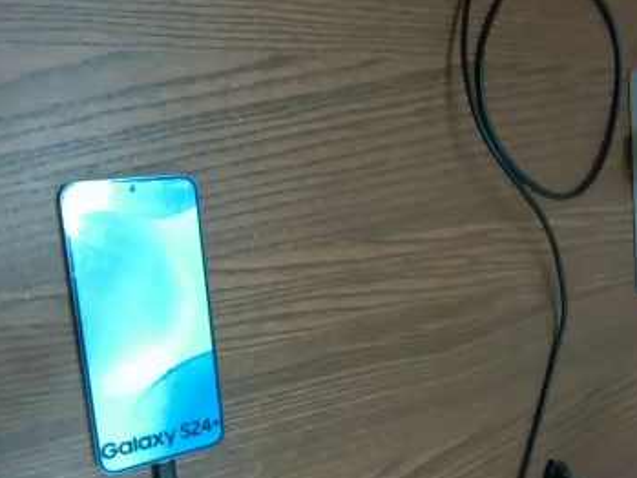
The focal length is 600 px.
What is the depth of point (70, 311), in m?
0.314
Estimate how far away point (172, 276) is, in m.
0.330
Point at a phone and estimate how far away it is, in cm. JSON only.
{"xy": [130, 218], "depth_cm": 31.6}
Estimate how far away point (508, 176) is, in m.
0.457
